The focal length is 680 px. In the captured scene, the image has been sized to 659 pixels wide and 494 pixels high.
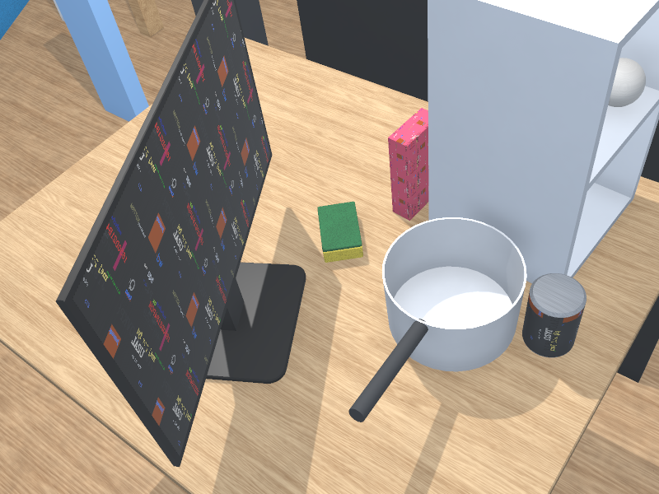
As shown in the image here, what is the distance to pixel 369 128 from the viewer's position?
4.448 ft

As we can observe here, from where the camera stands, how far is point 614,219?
1.12 meters

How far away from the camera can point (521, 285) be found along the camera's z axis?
97.2 cm

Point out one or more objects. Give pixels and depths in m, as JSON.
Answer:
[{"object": "pot", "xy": [447, 293], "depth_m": 1.072}, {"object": "box", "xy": [409, 165], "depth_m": 1.091}, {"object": "ball", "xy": [627, 83], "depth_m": 0.919}, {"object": "monitor", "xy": [187, 244], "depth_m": 0.832}]

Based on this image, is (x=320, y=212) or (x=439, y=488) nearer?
(x=439, y=488)

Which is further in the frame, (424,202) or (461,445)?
(424,202)

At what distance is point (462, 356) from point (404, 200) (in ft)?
1.02

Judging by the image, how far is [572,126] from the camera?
2.686ft

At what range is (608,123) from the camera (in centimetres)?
94.9

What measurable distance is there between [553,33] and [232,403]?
25.60 inches

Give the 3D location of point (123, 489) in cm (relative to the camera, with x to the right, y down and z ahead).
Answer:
(-57.9, 68.4, 192.6)

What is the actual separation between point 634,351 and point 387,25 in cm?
110.2

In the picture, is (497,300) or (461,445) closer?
(461,445)

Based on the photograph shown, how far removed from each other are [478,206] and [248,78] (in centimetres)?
39.9

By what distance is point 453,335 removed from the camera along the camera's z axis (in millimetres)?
911

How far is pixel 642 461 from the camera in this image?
1.81 m

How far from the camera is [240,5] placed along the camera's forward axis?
6.994 ft

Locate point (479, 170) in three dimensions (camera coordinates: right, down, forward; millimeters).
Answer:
(215, -109, 982)
